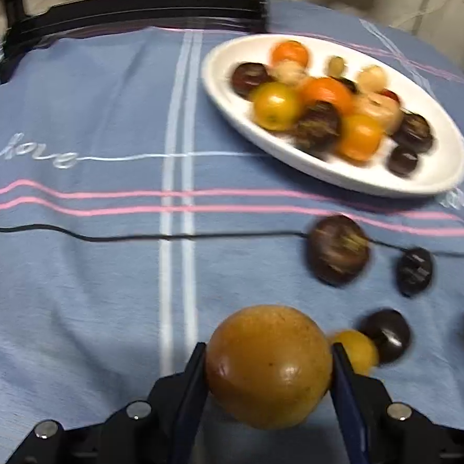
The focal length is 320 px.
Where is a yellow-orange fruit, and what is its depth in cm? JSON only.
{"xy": [268, 364], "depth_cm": 9.6}
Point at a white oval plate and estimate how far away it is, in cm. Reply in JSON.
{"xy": [436, 173], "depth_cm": 24.7}
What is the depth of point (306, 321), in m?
0.110
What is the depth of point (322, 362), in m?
0.102
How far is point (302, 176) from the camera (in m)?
0.228
